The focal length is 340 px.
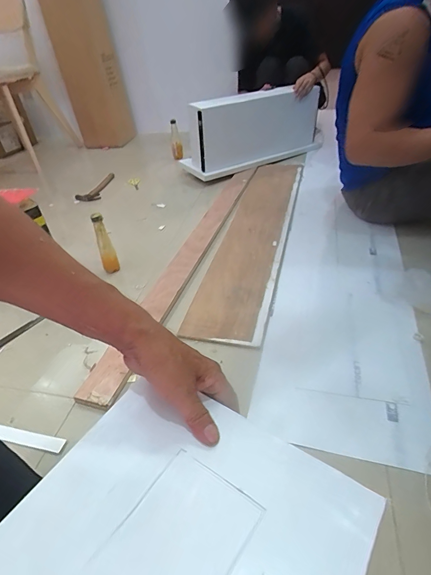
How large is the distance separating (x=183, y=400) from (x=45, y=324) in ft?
2.29

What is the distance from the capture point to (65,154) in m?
2.24

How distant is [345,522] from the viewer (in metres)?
0.27

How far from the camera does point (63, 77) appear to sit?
74.51 inches

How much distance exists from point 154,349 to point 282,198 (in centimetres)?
117.2

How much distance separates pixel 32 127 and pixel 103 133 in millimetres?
571

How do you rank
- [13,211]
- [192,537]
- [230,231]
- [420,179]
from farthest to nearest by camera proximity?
[230,231], [420,179], [13,211], [192,537]

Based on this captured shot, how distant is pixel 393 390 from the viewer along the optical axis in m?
0.65

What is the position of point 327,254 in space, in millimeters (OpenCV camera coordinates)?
(344, -101, 1042)

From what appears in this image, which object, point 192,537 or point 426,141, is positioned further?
point 426,141

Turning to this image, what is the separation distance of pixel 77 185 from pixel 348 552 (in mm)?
2409

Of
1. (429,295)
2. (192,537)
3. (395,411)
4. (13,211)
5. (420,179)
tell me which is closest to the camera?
(192,537)

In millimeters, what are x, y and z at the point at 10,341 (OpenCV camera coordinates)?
(-522, 138, 866)

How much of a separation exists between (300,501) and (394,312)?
645 mm

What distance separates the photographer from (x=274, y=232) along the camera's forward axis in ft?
3.81

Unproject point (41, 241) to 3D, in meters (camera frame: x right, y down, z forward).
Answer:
(-0.158, -0.042, 0.308)

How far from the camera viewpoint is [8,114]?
2.00 m

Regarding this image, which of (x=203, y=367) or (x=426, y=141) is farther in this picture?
(x=426, y=141)

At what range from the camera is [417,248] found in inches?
41.72

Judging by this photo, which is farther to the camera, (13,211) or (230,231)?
(230,231)

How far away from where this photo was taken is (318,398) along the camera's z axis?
26.40 inches

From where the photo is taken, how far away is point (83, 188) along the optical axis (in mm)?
2246

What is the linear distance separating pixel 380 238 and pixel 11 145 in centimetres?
220.7
